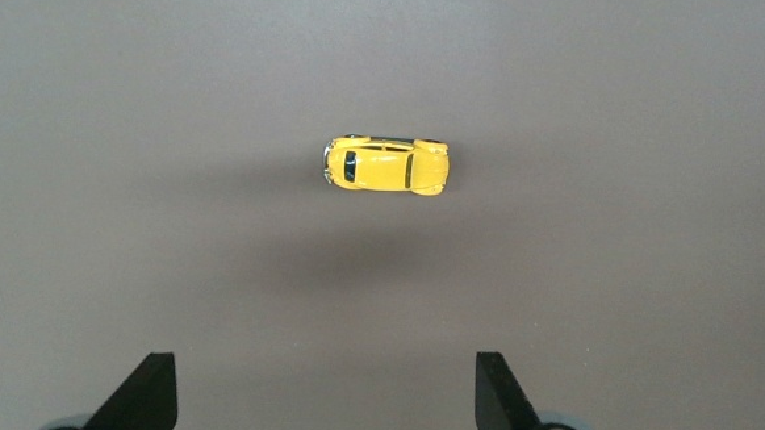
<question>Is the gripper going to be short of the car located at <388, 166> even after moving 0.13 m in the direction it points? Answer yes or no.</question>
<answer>Yes.</answer>
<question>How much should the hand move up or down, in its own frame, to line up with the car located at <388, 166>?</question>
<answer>4.2 cm up.</answer>
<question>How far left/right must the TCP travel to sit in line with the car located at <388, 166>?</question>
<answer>3.4 cm right.</answer>
